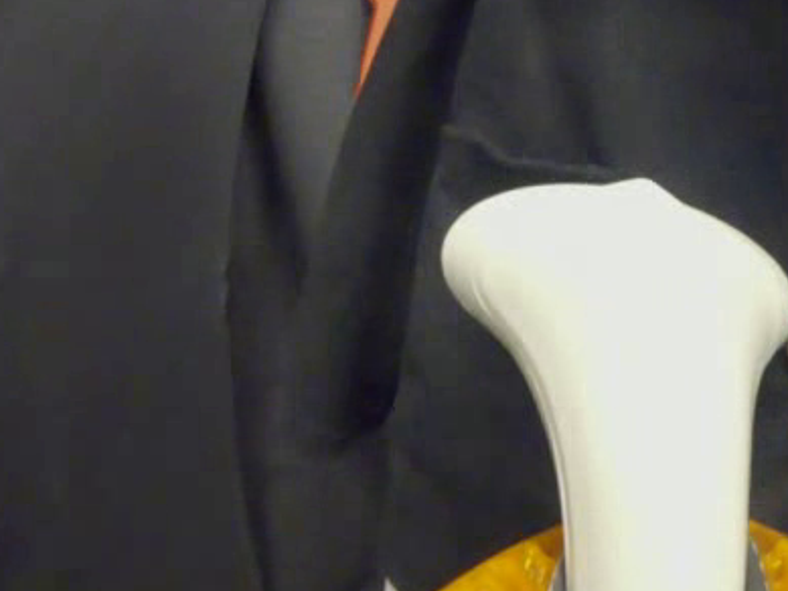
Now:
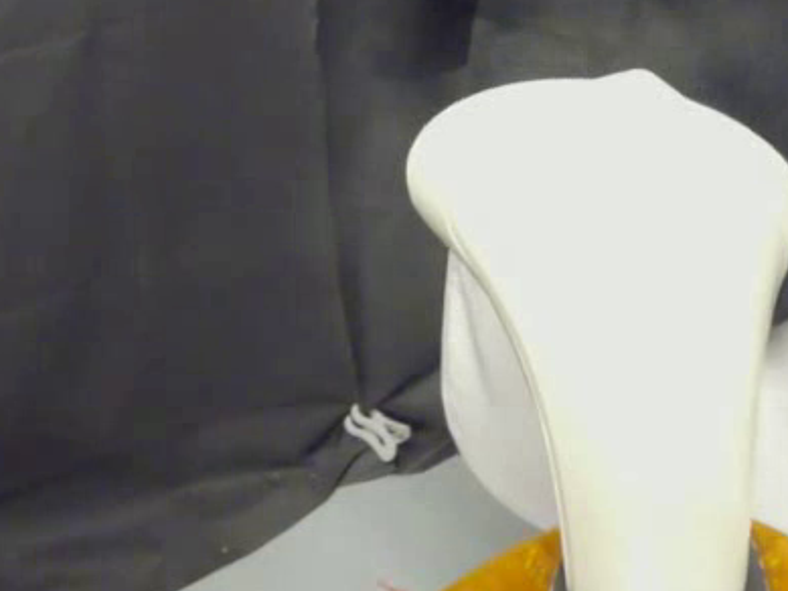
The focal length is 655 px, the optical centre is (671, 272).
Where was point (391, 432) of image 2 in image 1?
out of view
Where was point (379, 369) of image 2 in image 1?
out of view
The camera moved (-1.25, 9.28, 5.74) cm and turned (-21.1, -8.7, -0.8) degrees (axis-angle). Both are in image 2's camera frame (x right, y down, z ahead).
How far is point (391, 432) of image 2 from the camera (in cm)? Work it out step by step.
Same point in image 1: out of view, so can't triangulate
Depth by eye ≈ 124.5 cm
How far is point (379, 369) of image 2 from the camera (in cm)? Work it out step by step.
Same point in image 1: out of view, so can't triangulate
Depth by eye ≈ 114.6 cm
